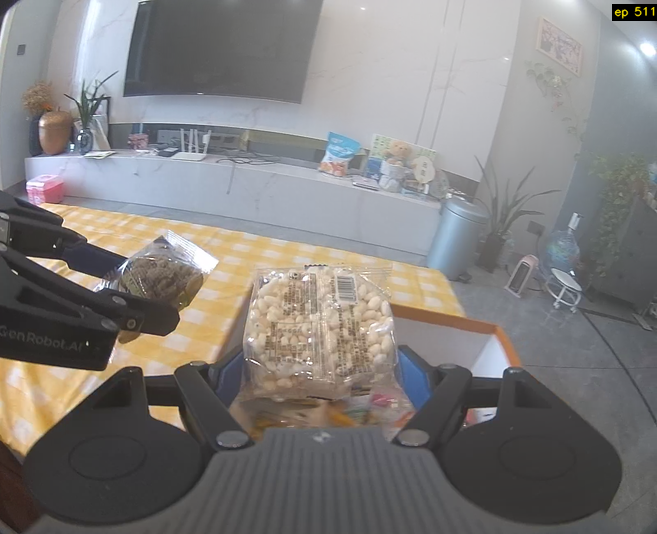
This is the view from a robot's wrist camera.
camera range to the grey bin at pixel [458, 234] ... 144 cm.
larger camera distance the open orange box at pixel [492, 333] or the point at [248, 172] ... The point at [248, 172].
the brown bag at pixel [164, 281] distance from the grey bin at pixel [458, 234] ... 151 cm.
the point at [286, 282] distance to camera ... 15 cm.
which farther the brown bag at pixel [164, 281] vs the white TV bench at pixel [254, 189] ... The white TV bench.
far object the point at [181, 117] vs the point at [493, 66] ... The point at [181, 117].
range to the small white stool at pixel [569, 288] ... 146 cm.
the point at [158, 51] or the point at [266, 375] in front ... The point at [266, 375].
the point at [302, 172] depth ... 162 cm.
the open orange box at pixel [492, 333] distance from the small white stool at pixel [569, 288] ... 173 cm.
